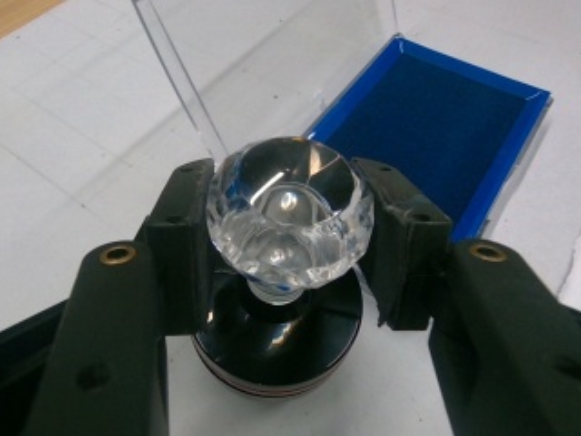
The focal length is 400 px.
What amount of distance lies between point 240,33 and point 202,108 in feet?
0.23

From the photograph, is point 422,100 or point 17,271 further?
point 422,100

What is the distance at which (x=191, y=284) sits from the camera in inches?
3.21

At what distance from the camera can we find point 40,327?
2.64 inches

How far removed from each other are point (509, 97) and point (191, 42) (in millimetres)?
181

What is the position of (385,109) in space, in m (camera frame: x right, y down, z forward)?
(0.045, -0.052, 0.193)

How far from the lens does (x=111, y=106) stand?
0.21m

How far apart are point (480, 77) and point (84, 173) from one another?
0.20 metres

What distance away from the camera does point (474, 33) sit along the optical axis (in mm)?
251

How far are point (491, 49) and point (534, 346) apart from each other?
23.7cm

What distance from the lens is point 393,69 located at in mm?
209

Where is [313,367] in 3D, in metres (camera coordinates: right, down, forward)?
(0.006, 0.040, 0.107)

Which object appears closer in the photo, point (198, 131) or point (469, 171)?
point (469, 171)

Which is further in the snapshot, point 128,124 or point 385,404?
point 128,124

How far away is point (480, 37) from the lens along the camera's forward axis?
250 millimetres

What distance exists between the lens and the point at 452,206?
0.542ft

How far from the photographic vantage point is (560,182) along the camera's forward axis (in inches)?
7.55

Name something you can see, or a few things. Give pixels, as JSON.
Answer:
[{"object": "clear faceted knob", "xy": [289, 213]}]
